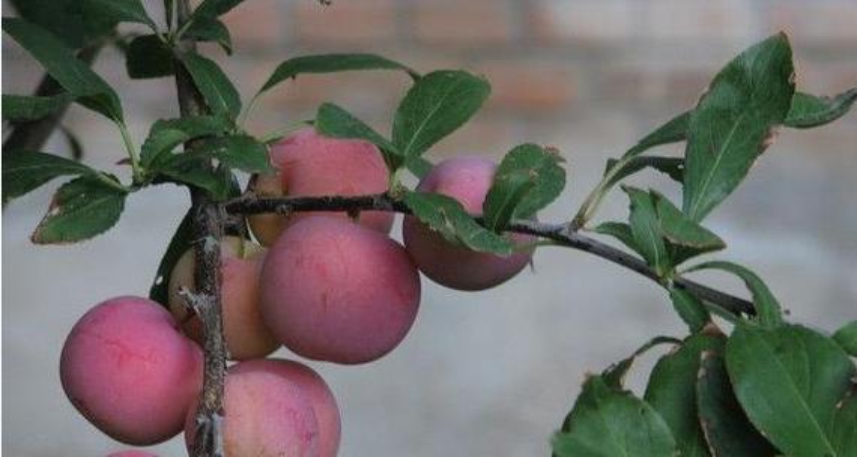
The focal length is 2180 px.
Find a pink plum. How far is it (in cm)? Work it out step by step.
Pixel: (339, 290)
Edges: (263, 266), (415, 316)
Apparent size = √((415 − 263)² + (316 − 266)²) = 160 px
Actual size ≈ 4.5 cm
Distance = focal length × actual size ÷ apparent size = 2180 × 4.5 ÷ 160 = 61.3 cm
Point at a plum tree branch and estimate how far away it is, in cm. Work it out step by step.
Pixel: (516, 226)
Edges: (227, 203), (751, 302)
Apparent size = √((751 − 227)² + (302 − 203)²) = 533 px
Actual size ≈ 14.5 cm
Distance = focal length × actual size ÷ apparent size = 2180 × 14.5 ÷ 533 = 59.3 cm
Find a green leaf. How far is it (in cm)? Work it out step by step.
Pixel: (735, 122)
Edges: (687, 215), (782, 33)
Apparent size = √((782 − 687)² + (215 − 33)²) = 205 px
Actual size ≈ 5.7 cm
Distance = focal length × actual size ÷ apparent size = 2180 × 5.7 ÷ 205 = 60.6 cm
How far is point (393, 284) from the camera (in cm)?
61.6
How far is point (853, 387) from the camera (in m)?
0.566
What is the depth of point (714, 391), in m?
0.567
